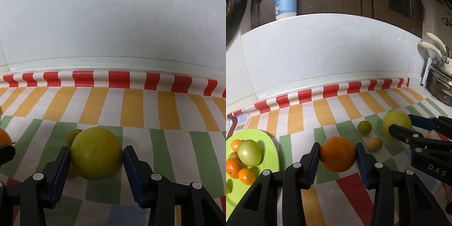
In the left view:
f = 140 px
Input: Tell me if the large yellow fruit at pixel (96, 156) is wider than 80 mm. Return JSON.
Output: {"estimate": false}
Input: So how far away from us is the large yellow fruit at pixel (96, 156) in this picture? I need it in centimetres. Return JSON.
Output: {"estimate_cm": 10.5}
